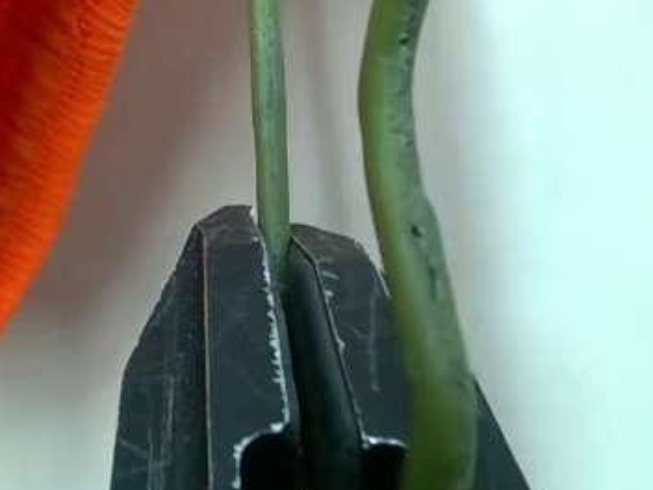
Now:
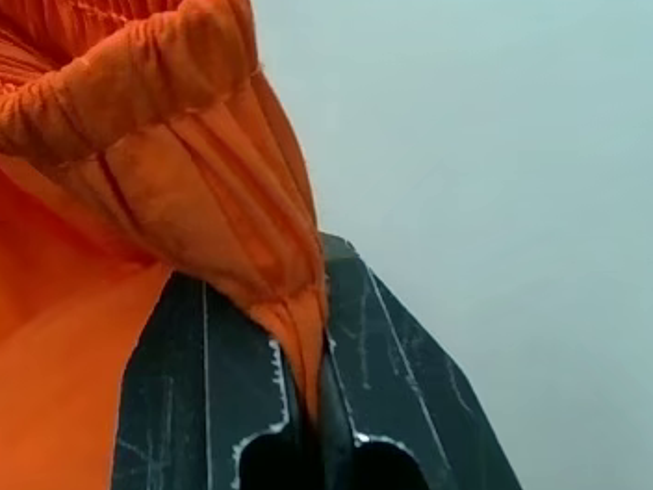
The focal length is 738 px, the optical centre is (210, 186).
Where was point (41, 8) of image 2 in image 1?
moved
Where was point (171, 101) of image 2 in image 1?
moved
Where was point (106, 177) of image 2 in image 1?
moved
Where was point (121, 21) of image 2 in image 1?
moved
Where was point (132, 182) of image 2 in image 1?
moved
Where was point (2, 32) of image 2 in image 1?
moved
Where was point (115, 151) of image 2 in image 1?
moved
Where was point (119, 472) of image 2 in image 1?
on the gripper
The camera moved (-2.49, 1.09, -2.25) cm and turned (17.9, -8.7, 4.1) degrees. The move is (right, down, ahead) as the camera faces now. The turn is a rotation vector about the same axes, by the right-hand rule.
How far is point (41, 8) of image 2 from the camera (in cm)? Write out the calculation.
Match in image 1: it moved, so can't triangulate
Depth: about 9.2 cm
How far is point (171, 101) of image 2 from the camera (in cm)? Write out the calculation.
Match in image 1: it moved, so can't triangulate
Depth: about 6.4 cm
